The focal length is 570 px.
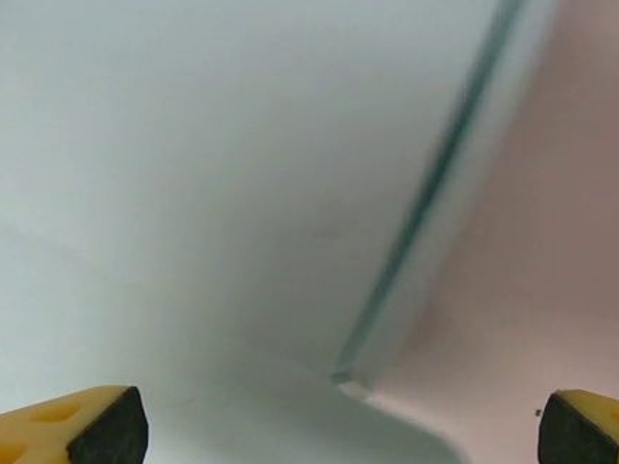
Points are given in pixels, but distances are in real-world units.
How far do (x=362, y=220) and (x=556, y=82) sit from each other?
6.4cm

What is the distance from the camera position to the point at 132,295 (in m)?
0.16

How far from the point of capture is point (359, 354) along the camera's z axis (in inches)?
6.11

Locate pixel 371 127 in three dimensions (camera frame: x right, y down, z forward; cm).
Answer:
(1.7, -2.9, 15.5)

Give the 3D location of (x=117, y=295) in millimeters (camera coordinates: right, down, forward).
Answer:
(-55, 18, 165)

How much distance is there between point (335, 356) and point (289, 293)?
2.1cm

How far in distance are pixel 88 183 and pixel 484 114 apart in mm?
115

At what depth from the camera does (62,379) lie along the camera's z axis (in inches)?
6.54

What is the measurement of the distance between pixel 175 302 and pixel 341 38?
0.289ft

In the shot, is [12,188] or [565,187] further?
[12,188]

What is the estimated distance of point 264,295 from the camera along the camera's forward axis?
159 millimetres

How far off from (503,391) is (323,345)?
1.95 inches

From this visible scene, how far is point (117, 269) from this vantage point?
0.17 metres

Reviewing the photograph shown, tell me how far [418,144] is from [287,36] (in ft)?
0.16

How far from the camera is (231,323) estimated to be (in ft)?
0.53

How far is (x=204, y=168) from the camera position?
16.1 cm

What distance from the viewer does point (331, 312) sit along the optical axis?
0.512 ft

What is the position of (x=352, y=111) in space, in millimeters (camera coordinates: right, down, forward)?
(12, -34, 156)

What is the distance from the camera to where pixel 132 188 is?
0.17 meters

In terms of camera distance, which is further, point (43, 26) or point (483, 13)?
point (43, 26)
